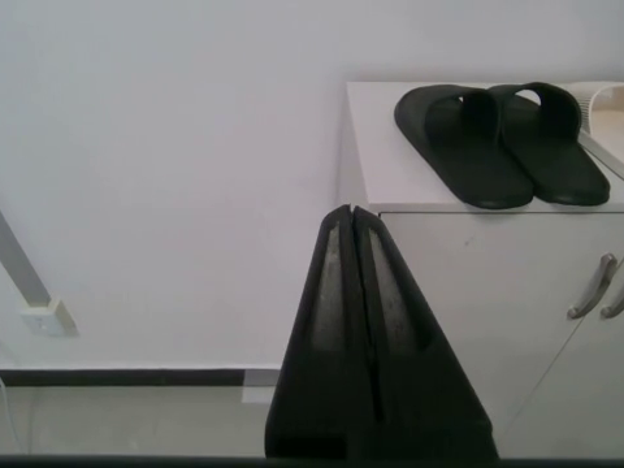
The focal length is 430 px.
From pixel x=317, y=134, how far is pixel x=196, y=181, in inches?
8.2 inches.
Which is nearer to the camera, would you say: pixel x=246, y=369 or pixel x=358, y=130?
Pixel x=358, y=130.
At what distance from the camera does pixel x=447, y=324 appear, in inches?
18.6 inches.
